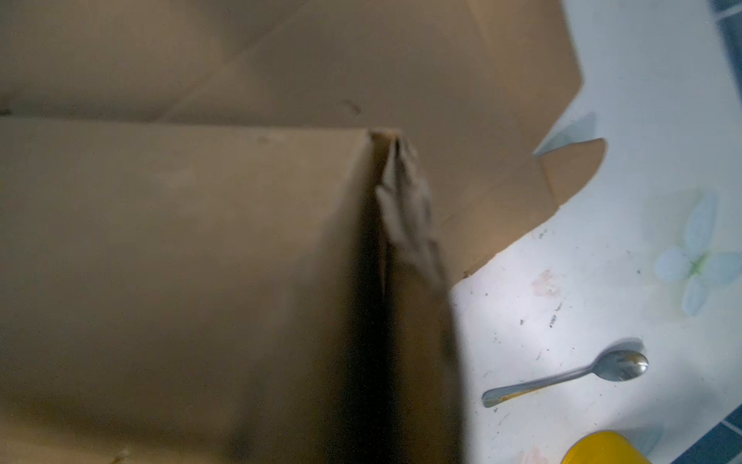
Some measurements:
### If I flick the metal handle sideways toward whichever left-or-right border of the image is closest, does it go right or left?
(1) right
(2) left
1

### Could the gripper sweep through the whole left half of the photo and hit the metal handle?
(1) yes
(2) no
2

